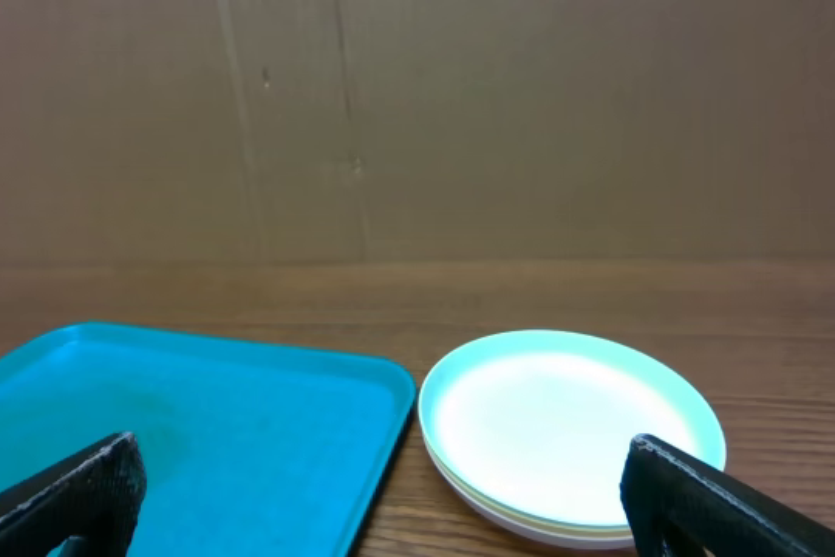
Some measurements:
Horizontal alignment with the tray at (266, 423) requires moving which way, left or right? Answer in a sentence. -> To grasp the tray at (266, 423), the jaws have to slide left.
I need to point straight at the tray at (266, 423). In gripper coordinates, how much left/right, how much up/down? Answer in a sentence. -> The alignment correction needed for the tray at (266, 423) in the gripper's frame is 3.5 inches to the left and 7.5 inches down.
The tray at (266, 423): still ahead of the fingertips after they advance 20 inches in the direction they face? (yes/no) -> no
